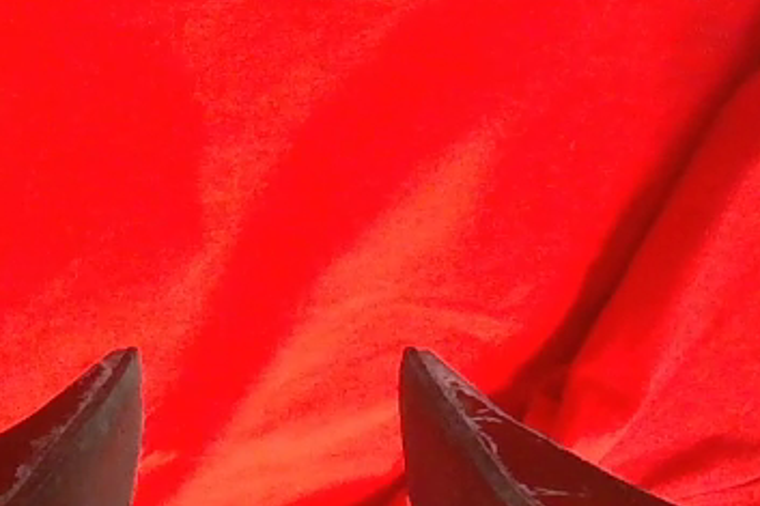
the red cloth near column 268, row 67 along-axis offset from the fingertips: 6 centimetres
